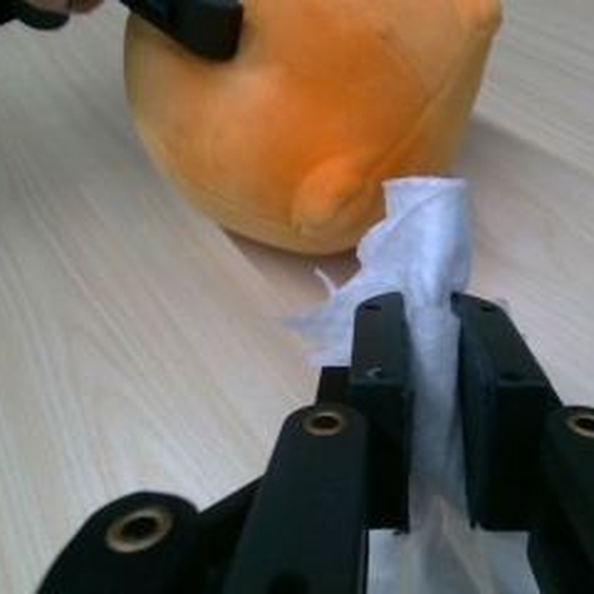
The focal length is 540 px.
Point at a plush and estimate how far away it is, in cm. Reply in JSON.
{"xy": [280, 129], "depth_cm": 18.1}
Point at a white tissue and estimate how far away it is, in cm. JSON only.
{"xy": [454, 560], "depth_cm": 8.7}
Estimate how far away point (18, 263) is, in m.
0.26
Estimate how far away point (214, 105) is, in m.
0.18
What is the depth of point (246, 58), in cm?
17.6
